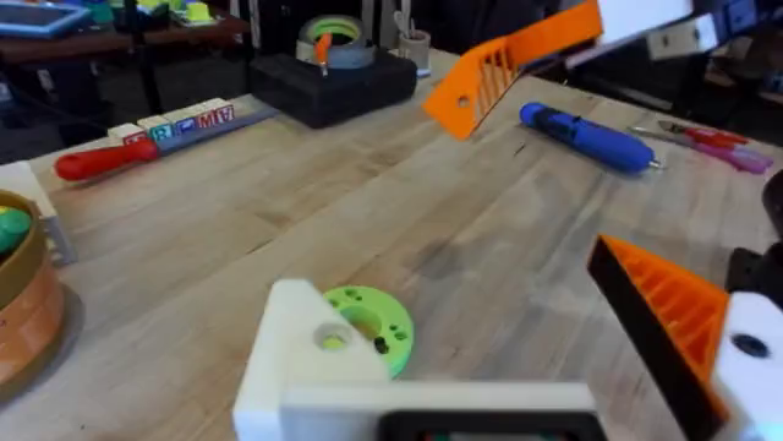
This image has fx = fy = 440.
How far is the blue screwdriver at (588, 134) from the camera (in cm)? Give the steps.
True size ≈ 4.7 cm
Endpoints: (582, 154), (593, 122)
Size in the image = √((593 - 582)² + (154 - 122)²) = 34 px
Depth = focal length × true size / size in the image = 440 × 4.7 / 34 = 60.8 cm
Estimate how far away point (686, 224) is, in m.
0.53
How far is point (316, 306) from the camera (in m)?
0.12
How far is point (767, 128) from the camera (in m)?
1.51
